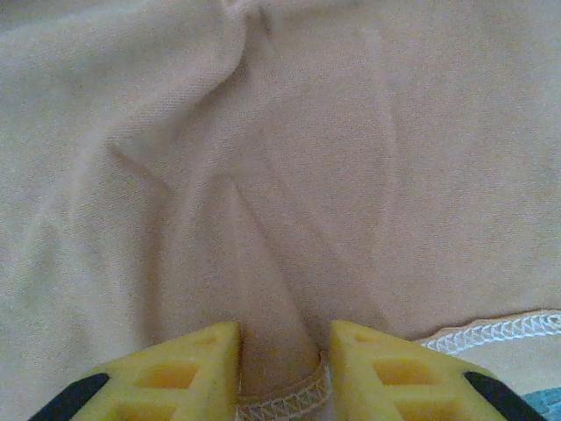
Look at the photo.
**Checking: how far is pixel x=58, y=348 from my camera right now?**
About 99 mm from the camera.

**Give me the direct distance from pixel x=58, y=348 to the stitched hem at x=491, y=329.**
Roughly 127 mm in a straight line.

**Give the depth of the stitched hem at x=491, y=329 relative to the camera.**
Roughly 100 mm.

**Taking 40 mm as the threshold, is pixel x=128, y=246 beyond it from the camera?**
yes

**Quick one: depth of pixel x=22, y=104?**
84 mm from the camera.

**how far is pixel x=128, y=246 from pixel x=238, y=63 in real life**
Best guess: 56 mm.

